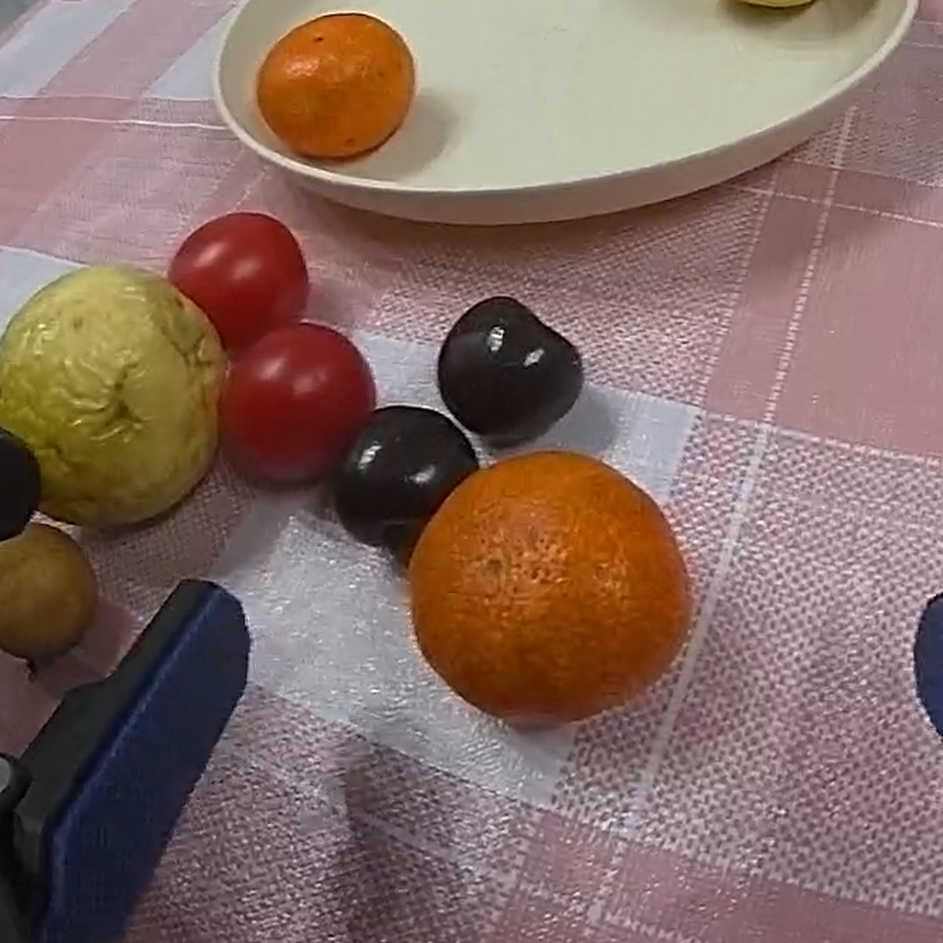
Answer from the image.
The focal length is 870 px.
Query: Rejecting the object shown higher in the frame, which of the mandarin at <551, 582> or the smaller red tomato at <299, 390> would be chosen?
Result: the mandarin
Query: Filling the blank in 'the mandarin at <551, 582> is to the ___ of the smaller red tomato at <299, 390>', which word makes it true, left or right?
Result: right
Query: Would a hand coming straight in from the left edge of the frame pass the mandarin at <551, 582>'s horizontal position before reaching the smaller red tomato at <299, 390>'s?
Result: no
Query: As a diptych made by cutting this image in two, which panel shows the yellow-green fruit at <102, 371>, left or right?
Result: left
